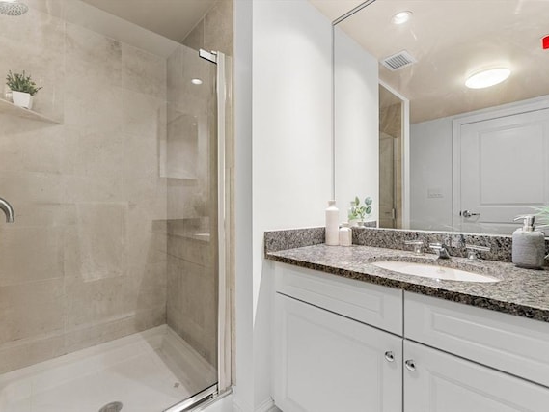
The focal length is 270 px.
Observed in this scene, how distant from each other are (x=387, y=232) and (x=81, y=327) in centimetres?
196

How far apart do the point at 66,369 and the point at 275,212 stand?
1518mm

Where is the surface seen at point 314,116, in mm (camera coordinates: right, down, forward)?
(227, -520, 1557)

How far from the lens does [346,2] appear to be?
151 cm

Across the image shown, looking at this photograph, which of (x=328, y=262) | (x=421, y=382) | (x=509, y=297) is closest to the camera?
(x=509, y=297)

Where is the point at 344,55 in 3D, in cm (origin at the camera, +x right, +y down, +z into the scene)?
(43, -93, 167)

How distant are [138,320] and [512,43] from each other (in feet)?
8.37

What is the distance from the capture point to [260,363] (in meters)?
1.26

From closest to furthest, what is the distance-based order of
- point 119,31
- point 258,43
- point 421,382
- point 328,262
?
point 421,382 < point 328,262 < point 258,43 < point 119,31

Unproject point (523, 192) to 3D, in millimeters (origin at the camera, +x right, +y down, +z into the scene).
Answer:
(1010, -55, 1113)

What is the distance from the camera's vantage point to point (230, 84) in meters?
1.34

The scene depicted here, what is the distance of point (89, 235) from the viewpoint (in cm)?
173

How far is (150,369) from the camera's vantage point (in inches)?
62.2

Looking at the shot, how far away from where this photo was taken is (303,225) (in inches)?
58.1

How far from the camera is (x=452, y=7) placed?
1243 millimetres

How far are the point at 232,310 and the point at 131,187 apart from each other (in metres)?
1.15

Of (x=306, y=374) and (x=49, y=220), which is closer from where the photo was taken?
(x=306, y=374)

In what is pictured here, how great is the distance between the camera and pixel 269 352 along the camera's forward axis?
4.25ft

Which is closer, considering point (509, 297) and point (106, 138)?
point (509, 297)

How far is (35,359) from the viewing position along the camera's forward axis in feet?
4.81

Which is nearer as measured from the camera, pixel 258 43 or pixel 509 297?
pixel 509 297

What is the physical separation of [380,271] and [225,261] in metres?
0.76

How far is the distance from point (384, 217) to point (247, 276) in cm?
84
